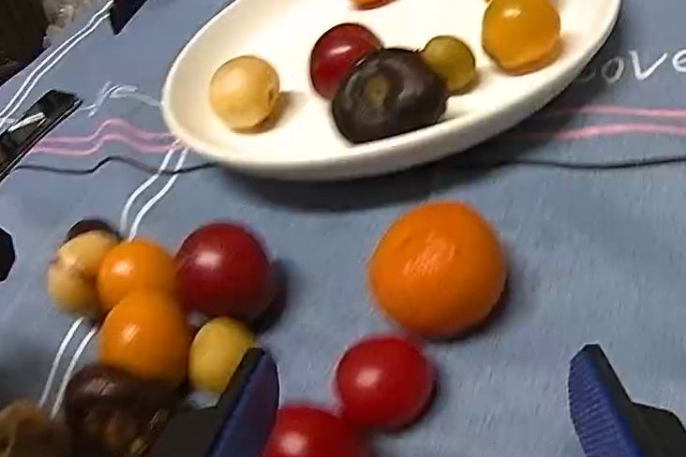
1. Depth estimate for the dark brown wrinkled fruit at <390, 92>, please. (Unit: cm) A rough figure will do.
approx. 22 cm
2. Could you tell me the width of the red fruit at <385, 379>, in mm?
approx. 29 mm
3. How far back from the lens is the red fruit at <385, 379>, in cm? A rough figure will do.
approx. 16 cm
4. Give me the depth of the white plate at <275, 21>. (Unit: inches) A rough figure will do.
approx. 15 in
